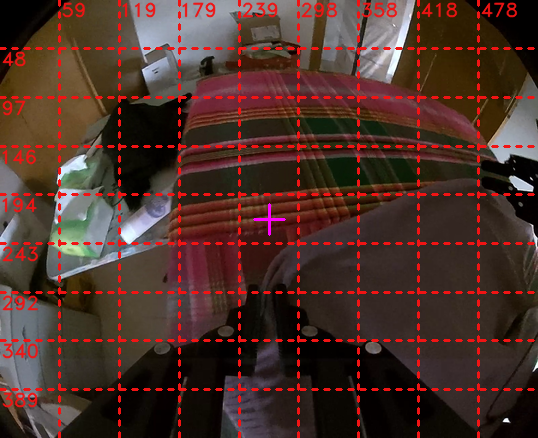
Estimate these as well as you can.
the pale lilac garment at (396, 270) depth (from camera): 0.128 m
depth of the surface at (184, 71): 0.788 m
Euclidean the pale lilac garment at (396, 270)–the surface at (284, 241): 0.088 m
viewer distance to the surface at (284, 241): 0.151 m
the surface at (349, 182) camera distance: 0.175 m
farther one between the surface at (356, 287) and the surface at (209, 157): the surface at (209, 157)
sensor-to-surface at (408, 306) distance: 0.115 m
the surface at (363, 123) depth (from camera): 0.217 m
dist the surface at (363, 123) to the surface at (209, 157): 0.193 m
